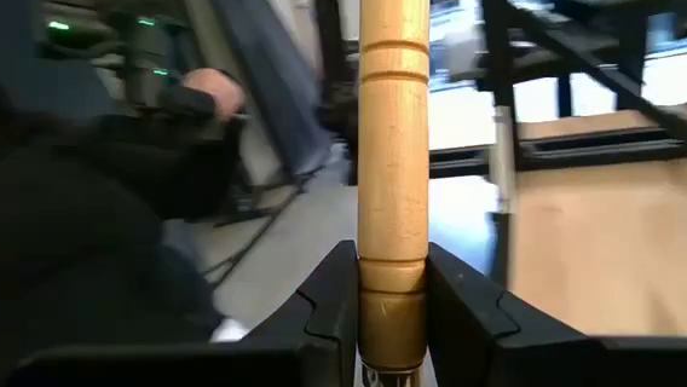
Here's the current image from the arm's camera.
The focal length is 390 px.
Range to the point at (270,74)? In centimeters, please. roughly 275.9 cm
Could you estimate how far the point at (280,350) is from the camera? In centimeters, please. roughly 3.5 cm
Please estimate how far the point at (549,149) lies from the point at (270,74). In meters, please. roughly 2.448 m
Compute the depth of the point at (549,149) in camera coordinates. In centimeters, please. roughly 59.0 cm
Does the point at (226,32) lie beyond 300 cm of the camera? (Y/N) N
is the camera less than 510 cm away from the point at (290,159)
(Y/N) Y
